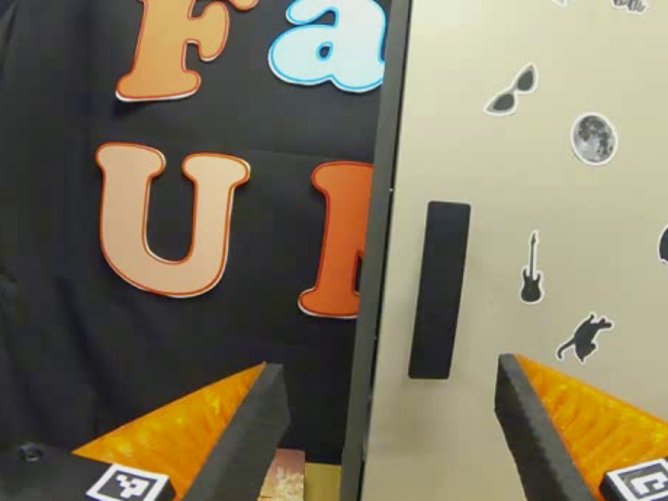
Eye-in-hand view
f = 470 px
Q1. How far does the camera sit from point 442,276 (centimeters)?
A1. Close to 34.8 cm.

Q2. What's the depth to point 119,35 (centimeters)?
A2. About 77.0 cm from the camera.

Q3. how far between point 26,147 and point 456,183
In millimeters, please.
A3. approx 859 mm

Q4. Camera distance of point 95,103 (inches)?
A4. Looks like 31.1 in.

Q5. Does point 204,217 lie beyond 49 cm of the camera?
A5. Yep.

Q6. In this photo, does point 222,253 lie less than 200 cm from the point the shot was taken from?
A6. Yep.

